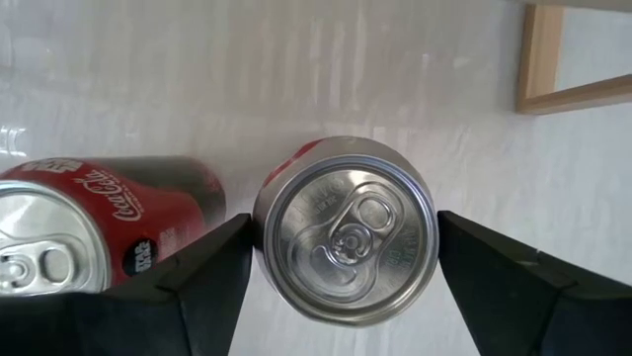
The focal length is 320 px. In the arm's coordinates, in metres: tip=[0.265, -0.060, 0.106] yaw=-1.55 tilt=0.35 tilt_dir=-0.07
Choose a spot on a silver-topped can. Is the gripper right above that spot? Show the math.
Silver-topped can: at (346, 232)
Going straight down, the gripper lands at: (344, 230)
Error right in the picture: about -0.001 m
Error up in the picture: about 0.002 m
Picture right, in the arm's axes = (cos(yaw), sin(yaw)) = (cos(-1.55), sin(-1.55)) = (0.021, -1.000)
Picture up, in the arm's axes = (-sin(yaw), cos(yaw)) = (1.000, 0.021)
Move = error right * picture right + error up * picture up = -0.001 * (0.021, -1.000) + 0.002 * (1.000, 0.021) = (0.002, 0.001) m
New position = tip + move = (0.265, -0.060) + (0.002, 0.001) = (0.267, -0.059) m
Length of the move = sqrt(0.002^2 + 0.001^2) = 0.002 m
Lined up (within 0.02 m)? 0.002 < 0.02, so yes
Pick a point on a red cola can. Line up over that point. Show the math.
Red cola can: at (94, 222)
Going straight down, the gripper lands at: (344, 230)
Error right in the picture: about -0.074 m
Error up in the picture: about 0.005 m
Picture right, in the arm's axes = (cos(yaw), sin(yaw)) = (cos(-1.55), sin(-1.55)) = (0.021, -1.000)
Picture up, in the arm's axes = (-sin(yaw), cos(yaw)) = (1.000, 0.021)
Move = error right * picture right + error up * picture up = -0.074 * (0.021, -1.000) + 0.005 * (1.000, 0.021) = (0.003, 0.074) m
New position = tip + move = (0.265, -0.060) + (0.003, 0.074) = (0.268, 0.014) m
Length of the move = sqrt(0.003^2 + 0.074^2) = 0.074 m
Lined up before the move (within 0.02 m)? 0.074 >= 0.02, so no
